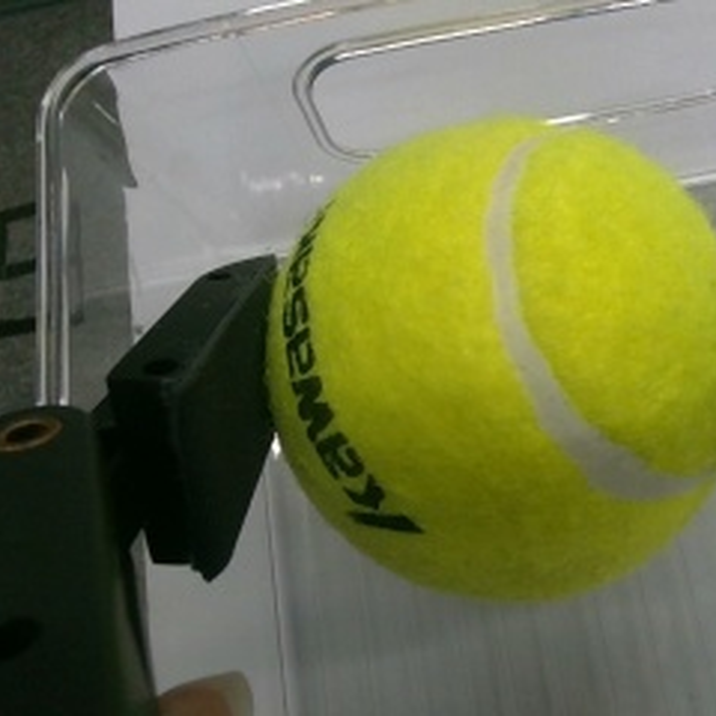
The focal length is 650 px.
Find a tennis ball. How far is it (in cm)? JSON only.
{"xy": [511, 341], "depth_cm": 5.6}
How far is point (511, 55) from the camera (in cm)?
17.6
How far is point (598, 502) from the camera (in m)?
0.062
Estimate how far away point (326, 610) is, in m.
0.139
